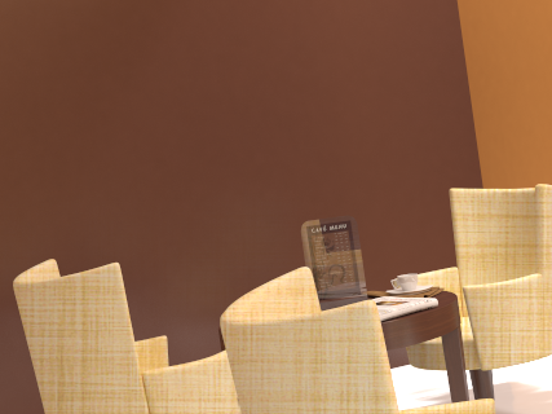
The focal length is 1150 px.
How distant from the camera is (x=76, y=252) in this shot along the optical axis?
5.22m

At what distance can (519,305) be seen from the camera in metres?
4.37

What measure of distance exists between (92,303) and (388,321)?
98 centimetres

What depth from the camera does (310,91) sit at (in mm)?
5777

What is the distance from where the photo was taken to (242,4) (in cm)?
563

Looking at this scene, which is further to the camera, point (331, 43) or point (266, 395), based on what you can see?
point (331, 43)

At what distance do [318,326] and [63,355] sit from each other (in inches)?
72.7

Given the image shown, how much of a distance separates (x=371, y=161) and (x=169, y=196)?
1.12m

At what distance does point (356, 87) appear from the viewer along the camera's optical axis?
5879 mm

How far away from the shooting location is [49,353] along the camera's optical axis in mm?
3566

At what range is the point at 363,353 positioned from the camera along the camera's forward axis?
1.81 m

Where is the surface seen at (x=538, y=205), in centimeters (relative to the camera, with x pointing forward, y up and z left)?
(442, 1, -101)

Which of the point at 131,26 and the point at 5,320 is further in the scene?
the point at 131,26

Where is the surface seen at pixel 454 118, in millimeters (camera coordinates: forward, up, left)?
(6103, 473, -953)

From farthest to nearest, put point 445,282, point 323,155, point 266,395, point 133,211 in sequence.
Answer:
point 323,155 → point 133,211 → point 445,282 → point 266,395

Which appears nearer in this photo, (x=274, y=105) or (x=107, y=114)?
(x=107, y=114)

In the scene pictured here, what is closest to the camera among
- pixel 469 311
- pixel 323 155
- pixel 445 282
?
pixel 469 311

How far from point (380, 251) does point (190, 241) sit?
1.05 m

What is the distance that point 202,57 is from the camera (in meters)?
5.53

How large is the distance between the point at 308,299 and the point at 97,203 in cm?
296

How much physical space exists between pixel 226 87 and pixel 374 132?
2.76ft

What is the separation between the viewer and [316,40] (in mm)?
5790

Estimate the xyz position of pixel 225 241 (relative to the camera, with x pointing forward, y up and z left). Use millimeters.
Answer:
(5562, -165, 244)
